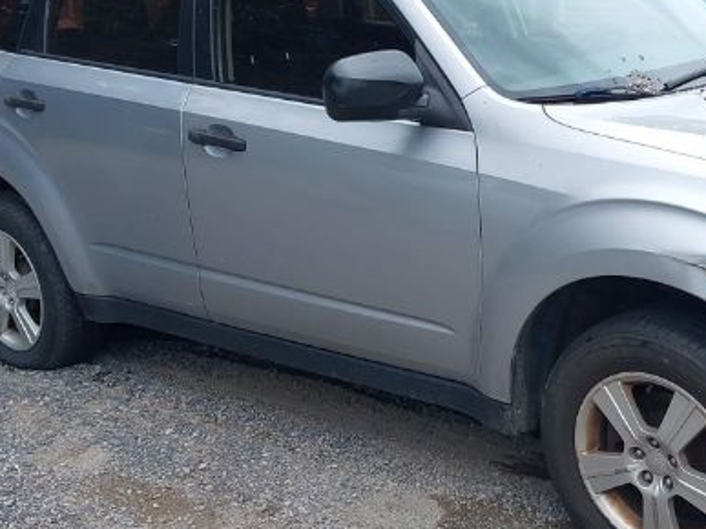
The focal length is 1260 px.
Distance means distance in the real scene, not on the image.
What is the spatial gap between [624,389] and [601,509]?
379mm

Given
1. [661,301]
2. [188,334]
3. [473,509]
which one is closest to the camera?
[661,301]

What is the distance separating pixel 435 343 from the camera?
3.84 metres

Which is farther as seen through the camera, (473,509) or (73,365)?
(73,365)

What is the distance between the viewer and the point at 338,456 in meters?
4.43

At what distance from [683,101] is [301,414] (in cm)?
195

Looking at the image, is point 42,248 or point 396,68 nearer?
point 396,68

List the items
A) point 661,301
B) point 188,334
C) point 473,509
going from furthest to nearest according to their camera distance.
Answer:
point 188,334
point 473,509
point 661,301

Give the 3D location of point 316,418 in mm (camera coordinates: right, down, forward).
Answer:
(-131, 574, 4770)

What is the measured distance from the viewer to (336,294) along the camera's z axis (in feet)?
13.3

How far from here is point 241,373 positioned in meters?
5.30

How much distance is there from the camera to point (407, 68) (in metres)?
3.63

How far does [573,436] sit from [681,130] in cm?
91

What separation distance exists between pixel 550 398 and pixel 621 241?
55 cm

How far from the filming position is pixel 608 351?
3.35 meters

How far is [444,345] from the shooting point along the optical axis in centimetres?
382

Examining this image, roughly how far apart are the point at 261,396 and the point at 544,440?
167cm

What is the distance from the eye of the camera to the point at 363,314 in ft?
13.1

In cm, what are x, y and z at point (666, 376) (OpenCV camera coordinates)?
(82, 29, 324)

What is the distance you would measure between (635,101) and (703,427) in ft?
3.31

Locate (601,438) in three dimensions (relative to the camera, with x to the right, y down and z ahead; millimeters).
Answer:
(699, 493, 3519)

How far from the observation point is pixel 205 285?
4.49m
